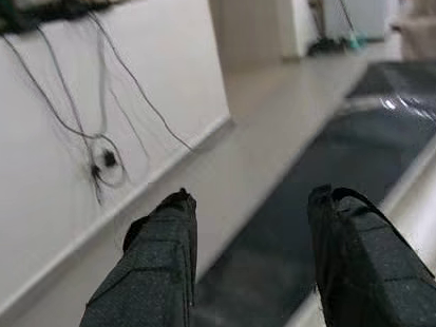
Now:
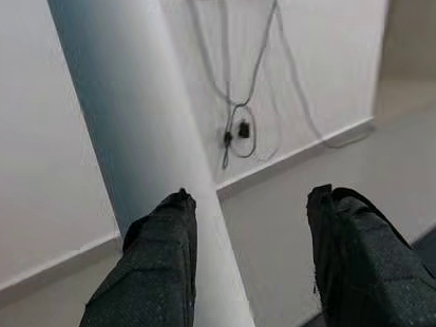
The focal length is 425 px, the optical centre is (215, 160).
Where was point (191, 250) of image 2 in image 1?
on the gripper
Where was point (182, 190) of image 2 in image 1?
on the gripper
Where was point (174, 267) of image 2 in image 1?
on the gripper
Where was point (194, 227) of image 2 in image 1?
on the gripper
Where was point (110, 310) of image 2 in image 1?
on the gripper
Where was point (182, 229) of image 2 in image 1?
on the gripper
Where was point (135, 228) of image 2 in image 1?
on the gripper
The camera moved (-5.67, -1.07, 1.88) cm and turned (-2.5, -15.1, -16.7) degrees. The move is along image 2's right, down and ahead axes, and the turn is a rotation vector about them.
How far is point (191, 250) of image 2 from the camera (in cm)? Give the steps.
In image 1: it moves with the camera, so can't triangulate
Depth by eye ~ 9.4 cm
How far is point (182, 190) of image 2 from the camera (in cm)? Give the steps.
In image 1: it moves with the camera, so can't triangulate
Depth by eye ~ 10.4 cm
